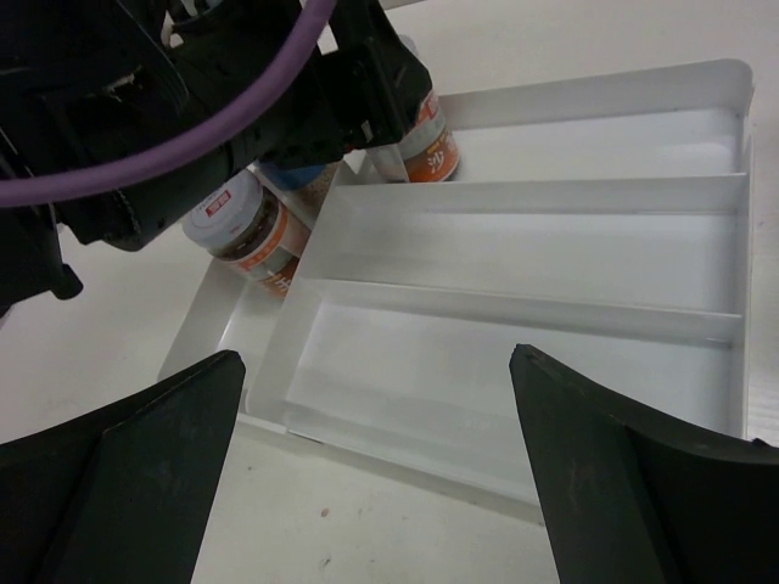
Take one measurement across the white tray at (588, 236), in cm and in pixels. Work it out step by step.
Physical span ≈ 36.9 cm
Opposite edges: (176, 339), (749, 264)
Span in pixels = √((749 - 176)² + (339 - 264)²) = 578 px
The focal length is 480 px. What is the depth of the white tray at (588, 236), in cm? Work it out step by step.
Depth = focal length · physical span / span in pixels = 480 · 36.9 / 578 = 30.6 cm
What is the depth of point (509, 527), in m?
0.25
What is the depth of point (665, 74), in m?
0.29
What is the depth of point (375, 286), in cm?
32.0
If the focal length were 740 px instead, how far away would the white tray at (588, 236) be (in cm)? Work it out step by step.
Depth = focal length · physical span / span in pixels = 740 · 36.9 / 578 = 47.2 cm
